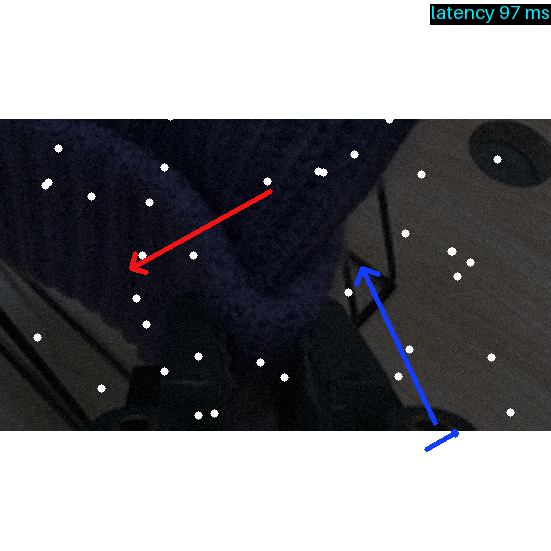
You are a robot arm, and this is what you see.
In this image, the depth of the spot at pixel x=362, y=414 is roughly 3.0 inches.
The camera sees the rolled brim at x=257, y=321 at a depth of 3.6 inches.
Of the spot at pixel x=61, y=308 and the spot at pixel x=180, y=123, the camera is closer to the spot at pixel x=180, y=123.
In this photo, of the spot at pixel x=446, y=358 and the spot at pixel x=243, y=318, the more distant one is the spot at pixel x=446, y=358.
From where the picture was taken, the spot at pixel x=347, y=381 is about 3.1 inches away.
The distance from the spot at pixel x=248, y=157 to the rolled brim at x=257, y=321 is 1.0 inches.
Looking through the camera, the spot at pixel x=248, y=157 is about 3.6 inches away.
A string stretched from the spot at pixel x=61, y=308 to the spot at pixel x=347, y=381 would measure 8.8 inches.
